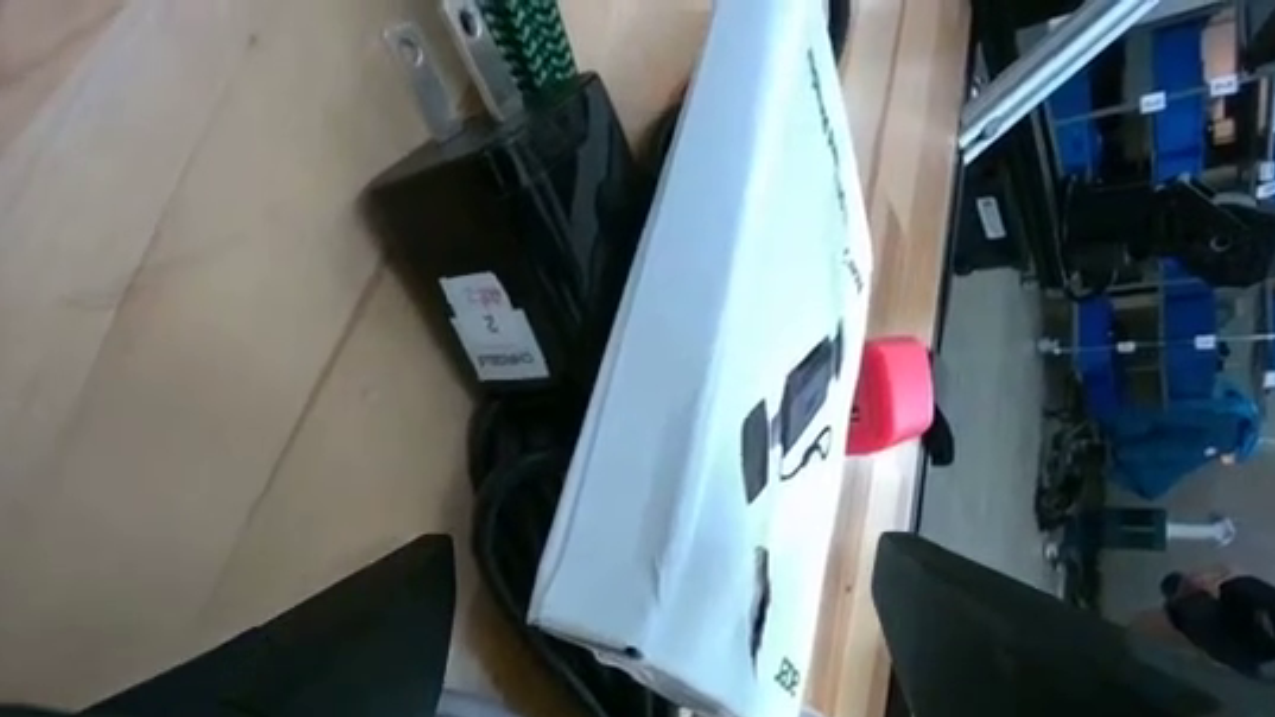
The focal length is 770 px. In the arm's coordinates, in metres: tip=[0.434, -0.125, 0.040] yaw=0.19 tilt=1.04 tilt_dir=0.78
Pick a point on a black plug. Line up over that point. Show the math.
Black plug: at (511, 214)
Going straight down, the gripper lands at: (674, 569)
Error right in the image ≈ -0.025 m
Error up in the image ≈ 0.046 m
Image right, in the arm's axes = (cos(yaw), sin(yaw)) = (cos(0.19), sin(0.19)) = (0.982, 0.189)
Image up, in the arm's axes = (-sin(yaw), cos(yaw)) = (-0.189, 0.982)
Move = error right × image right + error up × image up = -0.025 × (0.982, 0.189) + 0.046 × (-0.189, 0.982) = (-0.033, 0.040) m
Goal = tip + move = (0.434, -0.125) + (-0.033, 0.040) = (0.401, -0.085) m
Distance to move = √((-0.033)² + 0.040²) = 0.052 m
Lined up before the move (within 0.02 m)? 0.052 ≥ 0.02, so no
